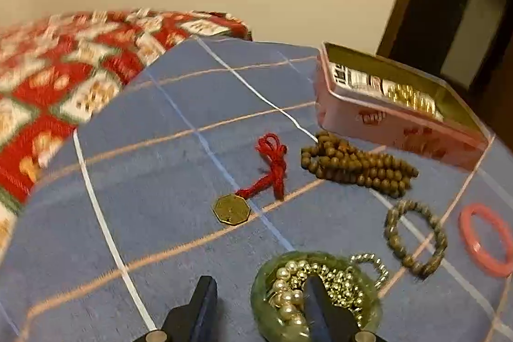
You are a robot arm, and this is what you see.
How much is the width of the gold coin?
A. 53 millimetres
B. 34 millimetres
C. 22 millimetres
C. 22 millimetres

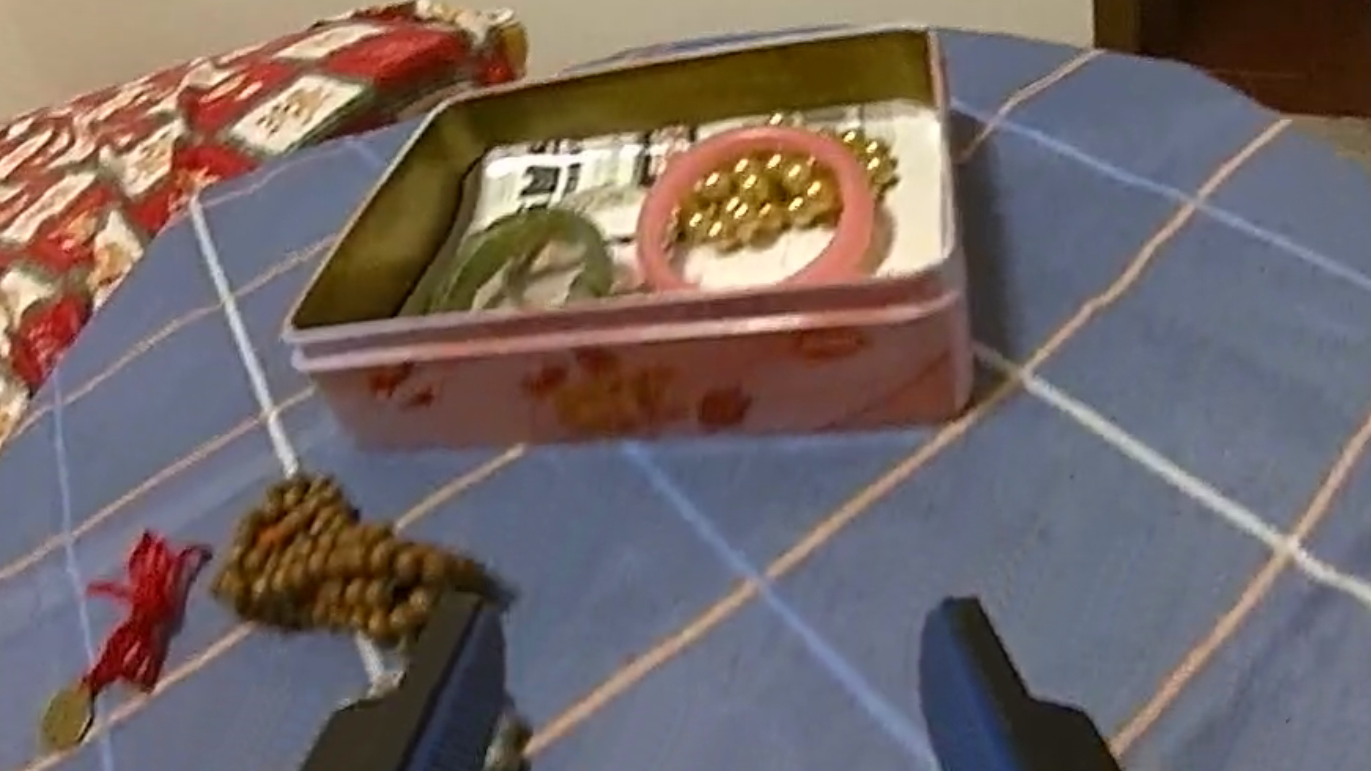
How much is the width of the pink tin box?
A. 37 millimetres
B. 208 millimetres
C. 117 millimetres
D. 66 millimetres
B. 208 millimetres

